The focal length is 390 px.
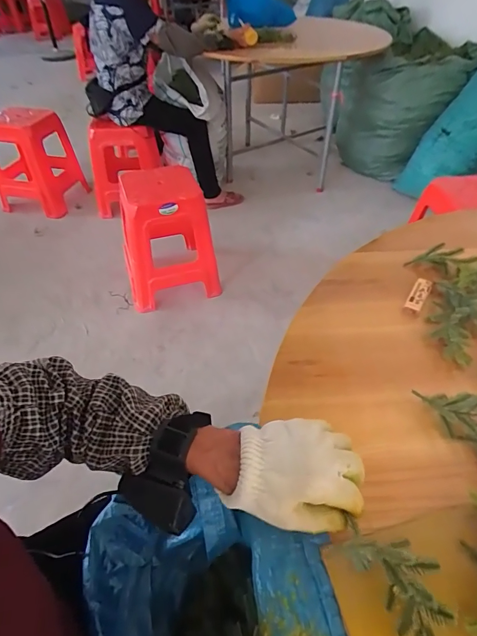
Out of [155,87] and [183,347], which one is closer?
[183,347]

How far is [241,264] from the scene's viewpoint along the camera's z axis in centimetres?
181.1

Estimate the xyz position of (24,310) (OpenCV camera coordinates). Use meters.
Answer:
(-0.909, -0.030, 1.636)

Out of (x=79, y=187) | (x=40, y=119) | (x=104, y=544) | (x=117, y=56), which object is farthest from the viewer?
(x=79, y=187)

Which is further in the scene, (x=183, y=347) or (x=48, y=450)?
(x=183, y=347)

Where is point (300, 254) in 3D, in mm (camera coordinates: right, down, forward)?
(295, -298, 1824)

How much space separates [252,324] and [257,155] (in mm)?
1347

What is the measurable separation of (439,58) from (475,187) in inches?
49.62

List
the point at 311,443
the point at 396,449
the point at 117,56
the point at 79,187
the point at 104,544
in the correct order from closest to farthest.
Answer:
1. the point at 311,443
2. the point at 396,449
3. the point at 104,544
4. the point at 117,56
5. the point at 79,187

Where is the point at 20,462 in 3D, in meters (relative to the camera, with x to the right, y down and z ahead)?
(-0.198, 0.132, 0.350)

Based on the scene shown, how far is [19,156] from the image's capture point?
1.810 meters

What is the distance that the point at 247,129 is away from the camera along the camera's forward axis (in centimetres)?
260.9

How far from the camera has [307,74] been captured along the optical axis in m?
2.407

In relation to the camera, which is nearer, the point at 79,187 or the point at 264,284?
the point at 264,284

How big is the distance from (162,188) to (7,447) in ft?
3.949

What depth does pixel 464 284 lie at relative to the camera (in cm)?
55.1

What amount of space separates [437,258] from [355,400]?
1.052 ft

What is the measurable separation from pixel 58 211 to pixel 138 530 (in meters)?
1.849

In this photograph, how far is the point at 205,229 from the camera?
4.779 feet

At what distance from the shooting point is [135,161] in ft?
6.990

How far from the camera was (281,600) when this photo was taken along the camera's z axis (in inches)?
12.26

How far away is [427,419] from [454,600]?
0.174 meters

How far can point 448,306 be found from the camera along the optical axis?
0.560m
